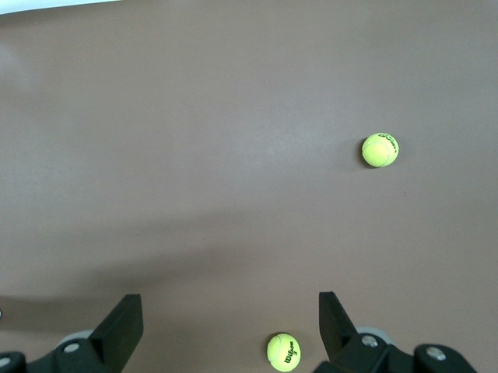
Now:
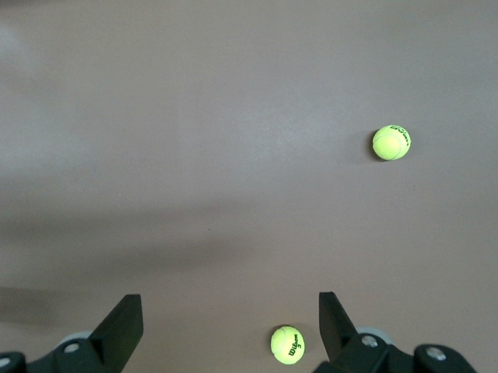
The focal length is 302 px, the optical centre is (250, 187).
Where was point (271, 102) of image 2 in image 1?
[262, 113]
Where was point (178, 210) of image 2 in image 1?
[173, 220]
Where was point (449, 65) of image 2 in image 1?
[433, 74]
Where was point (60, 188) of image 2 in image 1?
[57, 201]
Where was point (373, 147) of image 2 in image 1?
[363, 154]
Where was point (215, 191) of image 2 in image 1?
[210, 201]
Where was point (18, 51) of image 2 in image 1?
[16, 69]
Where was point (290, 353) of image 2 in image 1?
[286, 360]
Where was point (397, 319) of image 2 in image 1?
[392, 324]
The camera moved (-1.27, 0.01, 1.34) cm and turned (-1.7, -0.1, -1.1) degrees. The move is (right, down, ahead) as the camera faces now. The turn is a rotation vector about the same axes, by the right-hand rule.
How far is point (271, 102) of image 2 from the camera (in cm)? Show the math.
Same point in image 1: (262, 113)
Lens distortion: small
Corrected for the turn = (262, 113) rotated by (1.7, 0.1, 1.1) degrees = (264, 104)
Parallax in x = 264 − 271 = -7 px, too small to triangulate
Depth ≈ 59.8 cm
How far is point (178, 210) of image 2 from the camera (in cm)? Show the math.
Same point in image 1: (173, 220)
Lens distortion: small
Corrected for the turn = (173, 220) rotated by (1.7, 0.1, 1.1) degrees = (173, 209)
Parallax in x = 173 − 178 = -5 px, too small to triangulate
Depth ≈ 61.4 cm
